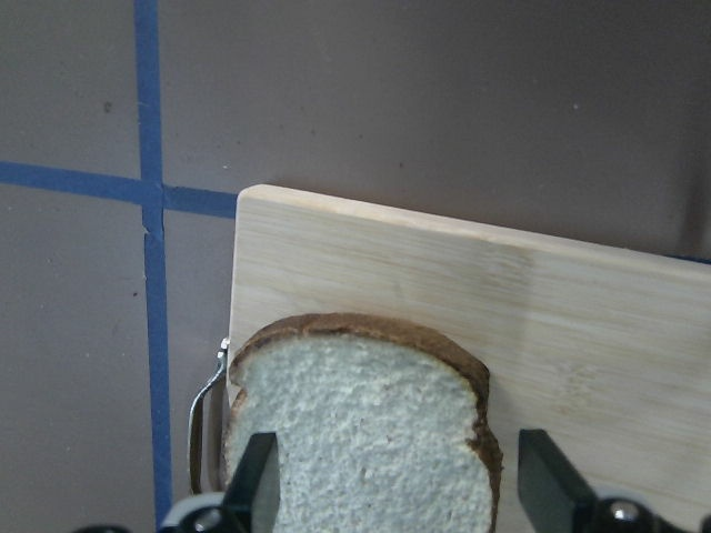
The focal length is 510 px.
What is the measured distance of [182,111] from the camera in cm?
19.3

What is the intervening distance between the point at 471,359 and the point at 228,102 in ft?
0.41

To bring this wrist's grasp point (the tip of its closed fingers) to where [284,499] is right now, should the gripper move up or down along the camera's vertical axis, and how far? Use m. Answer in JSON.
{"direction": "down", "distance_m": 0.029}

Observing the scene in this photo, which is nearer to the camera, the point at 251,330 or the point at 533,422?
the point at 533,422

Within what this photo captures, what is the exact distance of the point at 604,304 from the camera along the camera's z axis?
0.16 m

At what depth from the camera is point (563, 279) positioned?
0.16m

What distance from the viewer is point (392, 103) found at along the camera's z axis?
0.17 meters

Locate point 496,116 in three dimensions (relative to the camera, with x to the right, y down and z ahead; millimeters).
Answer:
(42, -46, 162)

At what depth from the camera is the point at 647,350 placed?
156 mm

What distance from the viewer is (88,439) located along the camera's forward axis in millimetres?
256

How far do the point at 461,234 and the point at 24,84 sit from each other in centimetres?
18.8

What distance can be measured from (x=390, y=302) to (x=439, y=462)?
0.181 ft

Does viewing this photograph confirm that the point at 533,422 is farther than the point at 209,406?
No

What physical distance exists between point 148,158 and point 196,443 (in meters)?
0.13

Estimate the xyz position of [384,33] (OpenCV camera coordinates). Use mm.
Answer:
(7, -74, 165)

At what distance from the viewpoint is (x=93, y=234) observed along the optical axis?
220mm

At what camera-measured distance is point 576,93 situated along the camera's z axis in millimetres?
154

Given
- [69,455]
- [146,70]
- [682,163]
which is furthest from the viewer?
[69,455]

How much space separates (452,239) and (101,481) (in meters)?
0.22

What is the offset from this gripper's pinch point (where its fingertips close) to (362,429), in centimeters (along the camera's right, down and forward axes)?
(-1.1, -0.3, 1.6)

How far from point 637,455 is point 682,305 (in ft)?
0.17

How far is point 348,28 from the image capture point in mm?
167

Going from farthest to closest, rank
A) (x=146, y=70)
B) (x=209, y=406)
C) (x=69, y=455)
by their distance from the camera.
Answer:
(x=69, y=455) → (x=209, y=406) → (x=146, y=70)

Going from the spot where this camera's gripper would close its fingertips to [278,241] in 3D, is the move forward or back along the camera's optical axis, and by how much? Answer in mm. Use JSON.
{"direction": "forward", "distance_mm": 21}

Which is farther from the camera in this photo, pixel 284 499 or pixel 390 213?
pixel 284 499

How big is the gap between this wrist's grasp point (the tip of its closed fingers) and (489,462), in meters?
0.03

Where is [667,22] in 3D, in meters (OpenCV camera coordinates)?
(0.085, -0.067, 0.143)
